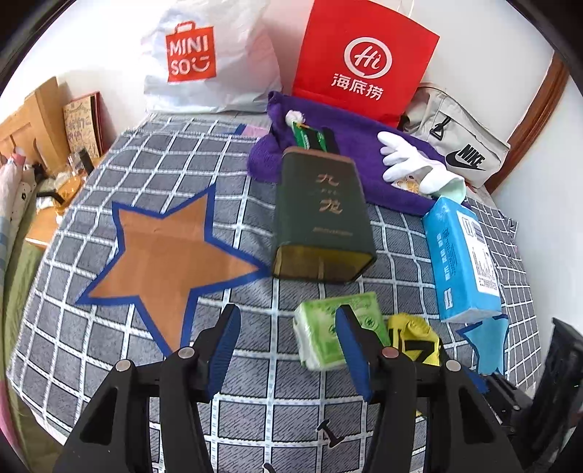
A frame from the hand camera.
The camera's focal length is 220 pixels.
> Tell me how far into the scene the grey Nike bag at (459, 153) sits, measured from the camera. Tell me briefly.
It's about 35.8 centimetres away.
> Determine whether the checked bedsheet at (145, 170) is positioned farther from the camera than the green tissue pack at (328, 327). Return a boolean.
true
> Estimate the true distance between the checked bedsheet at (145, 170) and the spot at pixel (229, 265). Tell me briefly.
Best guess: 17.9 centimetres.
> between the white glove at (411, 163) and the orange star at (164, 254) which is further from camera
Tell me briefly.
The white glove sits farther back.
